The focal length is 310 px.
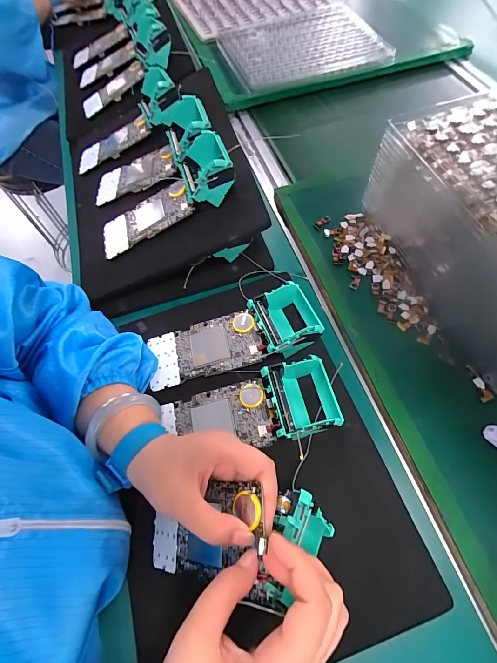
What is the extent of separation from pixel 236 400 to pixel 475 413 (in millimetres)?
229

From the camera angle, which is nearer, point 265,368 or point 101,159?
point 265,368

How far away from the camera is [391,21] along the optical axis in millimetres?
751

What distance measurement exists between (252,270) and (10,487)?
313mm

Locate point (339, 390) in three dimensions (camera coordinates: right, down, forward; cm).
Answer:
(9.5, 6.2, 32.7)

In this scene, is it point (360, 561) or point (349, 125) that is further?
point (349, 125)

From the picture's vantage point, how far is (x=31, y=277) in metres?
0.324

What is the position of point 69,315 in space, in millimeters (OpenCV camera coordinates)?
(-185, -16, 324)

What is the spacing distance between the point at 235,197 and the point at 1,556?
0.376m

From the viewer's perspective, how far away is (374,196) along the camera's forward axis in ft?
1.304

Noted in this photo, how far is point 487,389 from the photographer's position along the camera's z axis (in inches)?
12.05

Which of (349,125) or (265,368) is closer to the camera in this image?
(265,368)

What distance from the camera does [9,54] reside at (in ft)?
2.475

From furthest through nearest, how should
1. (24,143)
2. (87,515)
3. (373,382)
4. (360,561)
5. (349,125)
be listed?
(24,143) → (349,125) → (373,382) → (360,561) → (87,515)

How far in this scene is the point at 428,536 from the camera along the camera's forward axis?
269mm

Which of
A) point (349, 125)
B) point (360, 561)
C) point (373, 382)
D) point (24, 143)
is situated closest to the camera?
point (360, 561)

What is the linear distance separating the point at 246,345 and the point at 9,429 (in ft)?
0.688

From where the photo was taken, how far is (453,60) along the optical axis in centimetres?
63.6

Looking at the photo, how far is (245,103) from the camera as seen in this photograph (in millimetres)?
574

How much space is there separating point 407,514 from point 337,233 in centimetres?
31.7

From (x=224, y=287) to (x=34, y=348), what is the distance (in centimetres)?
21.3

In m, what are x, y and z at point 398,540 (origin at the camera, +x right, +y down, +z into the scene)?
(0.130, 0.181, 0.271)

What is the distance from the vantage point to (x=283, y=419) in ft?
0.931
